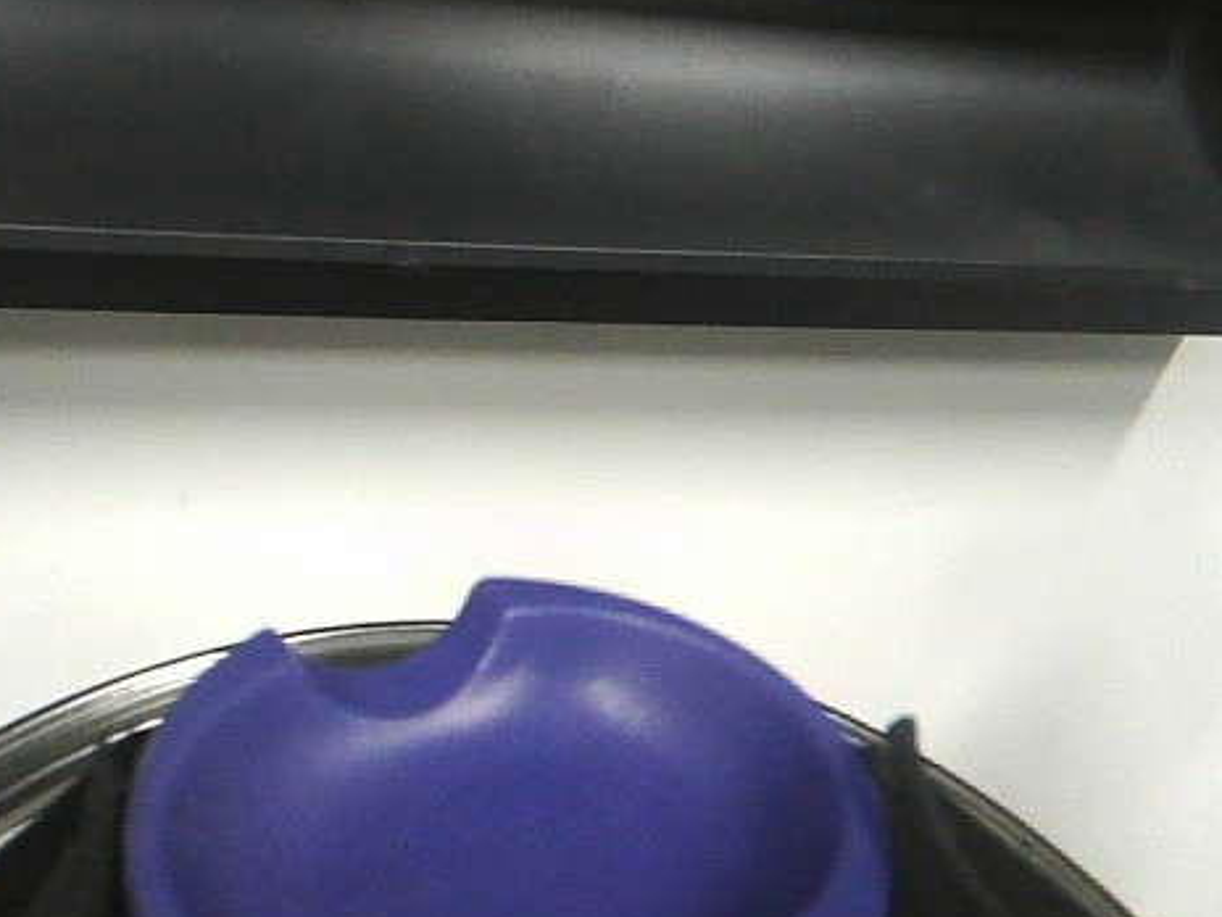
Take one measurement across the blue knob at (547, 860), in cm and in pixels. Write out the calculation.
Actual size ≈ 5.7 cm
Opposite edges: (127, 830), (889, 885)
Size in the image = √((889 − 127)² + (885 − 830)²) = 764 px
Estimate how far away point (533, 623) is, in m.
0.124
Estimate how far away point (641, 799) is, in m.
0.113
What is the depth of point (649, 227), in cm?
37.8
